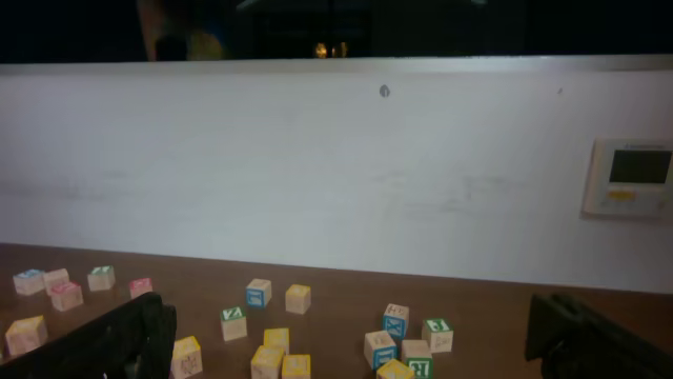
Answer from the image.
- How far does pixel [656, 223] lie from the point of view of this shot?
- About 0.563 m
- Pixel [372, 91]: more than 0.27 m from the lens or not? Return a boolean.
- True
- Compute the depth of pixel [189, 345] in camera coordinates.
- About 0.400 m
